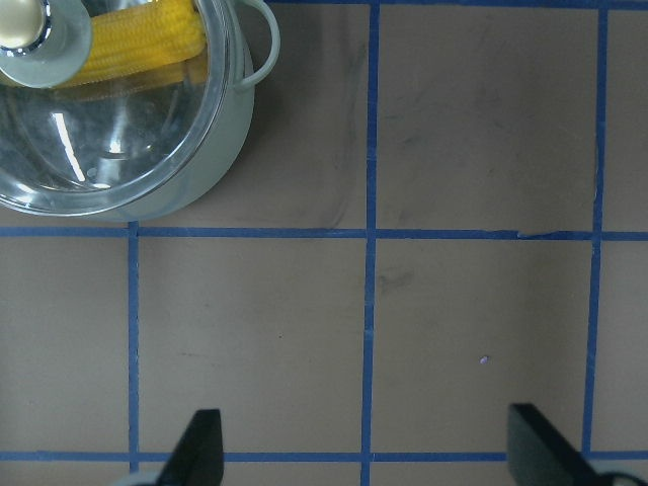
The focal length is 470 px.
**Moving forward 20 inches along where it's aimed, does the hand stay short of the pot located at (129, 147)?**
no

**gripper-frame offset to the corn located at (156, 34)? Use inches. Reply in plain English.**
In gripper coordinates, the offset from the fingertips to the corn located at (156, 34) is 5.9 inches left, 8.0 inches up and 9.2 inches forward.

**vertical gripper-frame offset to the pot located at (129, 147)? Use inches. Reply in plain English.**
In the end effector frame, the vertical misalignment between the approach axis and the pot located at (129, 147) is 4.7 inches up.

